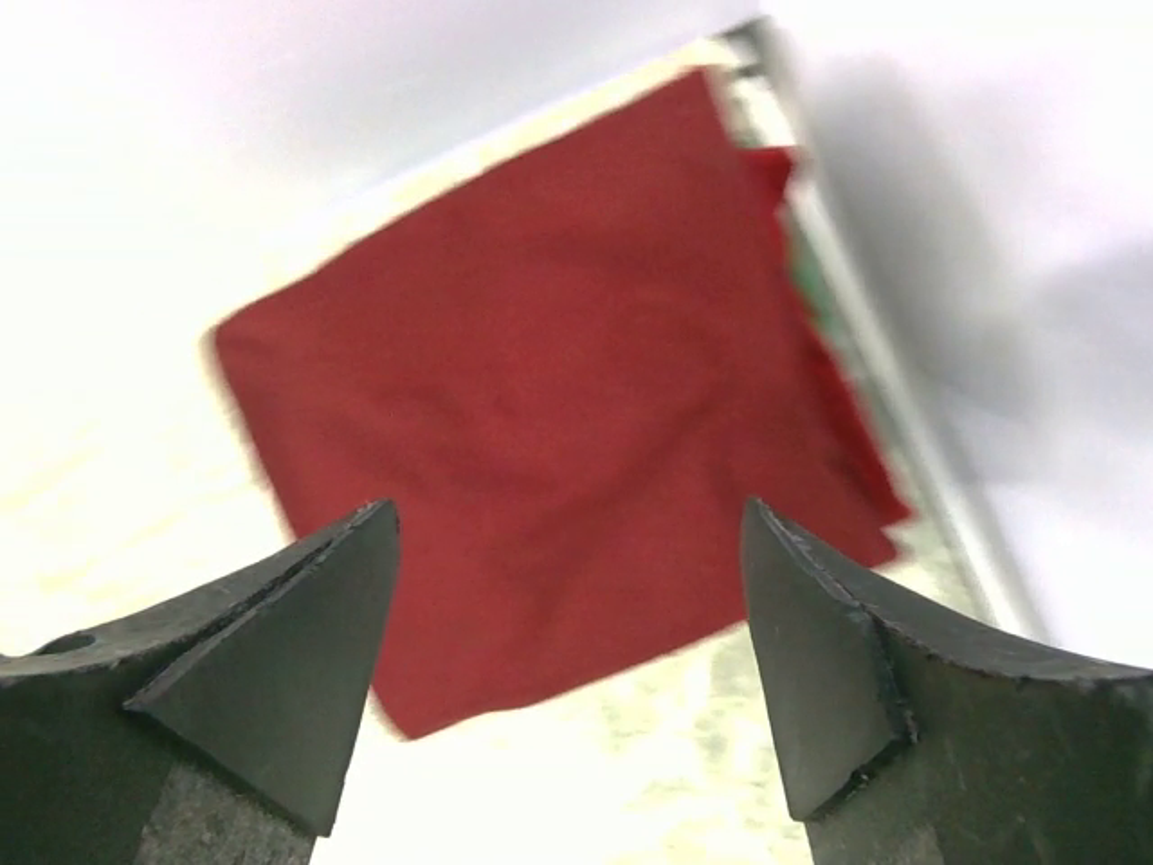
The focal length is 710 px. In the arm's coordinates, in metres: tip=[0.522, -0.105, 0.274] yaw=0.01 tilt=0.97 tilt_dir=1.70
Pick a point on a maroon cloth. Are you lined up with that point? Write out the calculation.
Maroon cloth: at (553, 361)
Where the gripper would land, going straight down: (643, 504)
Error right in the image: about -0.038 m
Error up in the image: about 0.060 m
Image right, in the arm's axes = (cos(yaw), sin(yaw)) = (cos(0.01), sin(0.01)) = (1.000, 0.010)
Image up, in the arm's axes = (-sin(yaw), cos(yaw)) = (-0.010, 1.000)
Move = error right * image right + error up * image up = -0.038 * (1.000, 0.010) + 0.060 * (-0.010, 1.000) = (-0.039, 0.060) m
Target = tip + move = (0.522, -0.105) + (-0.039, 0.060) = (0.483, -0.045) m
Length of the move = sqrt((-0.039)^2 + 0.060^2) = 0.072 m
Lined up (within 0.02 m)? 0.072 >= 0.02, so no
